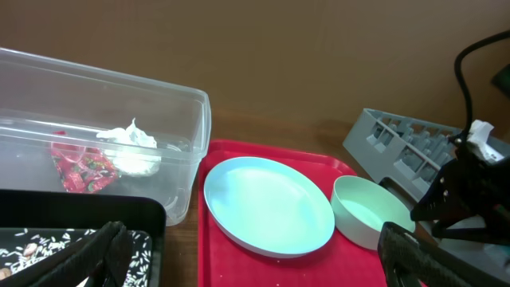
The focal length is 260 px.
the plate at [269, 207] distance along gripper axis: 22.0 centimetres.
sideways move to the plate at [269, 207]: 2.0 centimetres to the right.
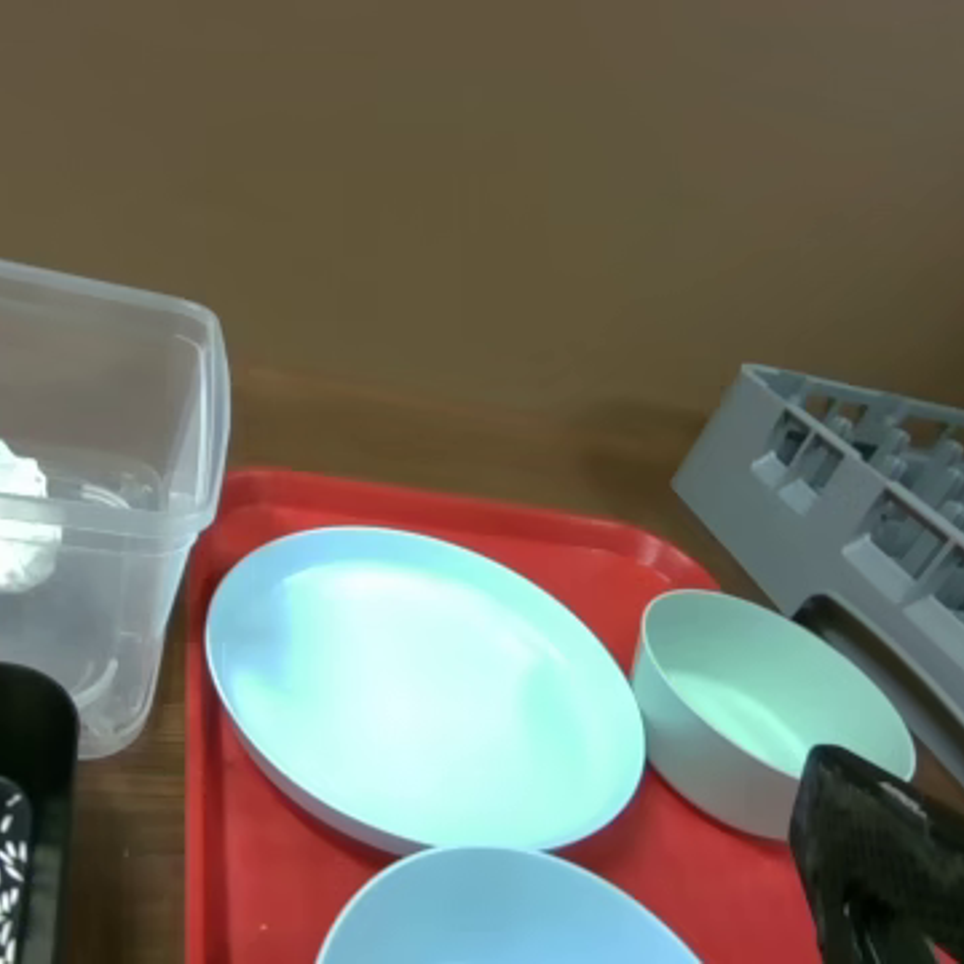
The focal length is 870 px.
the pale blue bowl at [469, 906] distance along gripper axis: 10.2 centimetres.
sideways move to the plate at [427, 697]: 2.0 centimetres to the right.
